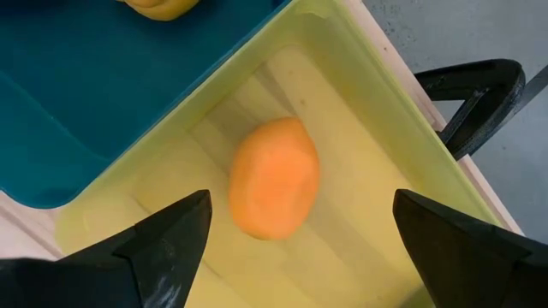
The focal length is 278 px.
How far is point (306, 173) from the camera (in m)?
0.157
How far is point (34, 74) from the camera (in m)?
0.180
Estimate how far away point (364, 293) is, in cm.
24.3
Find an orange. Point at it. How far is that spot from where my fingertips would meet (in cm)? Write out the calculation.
Where the fingertips would meet: pixel (305, 204), depth ~ 10.9 cm
Orange: pixel (274, 178), depth ~ 15.0 cm
Forward = object depth - fingertip depth = 15.0 - 10.9 = 4.1 cm
Right of the fingertips ~ -1.3 cm
Down from the fingertips ~ -0.7 cm
Total distance = sqrt(forward**2 + right**2 + down**2) = sqrt(4.1**2 + (-1.3)**2 + (-0.7)**2) = 4.4 cm
